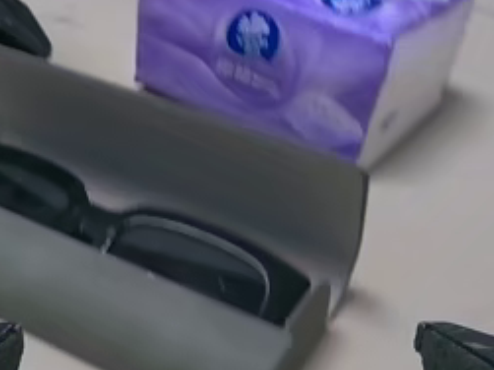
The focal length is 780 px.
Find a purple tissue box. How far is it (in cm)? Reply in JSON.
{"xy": [333, 63], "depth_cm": 30.0}
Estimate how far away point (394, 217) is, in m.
0.301
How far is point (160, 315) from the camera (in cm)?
21.8
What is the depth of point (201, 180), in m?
0.277
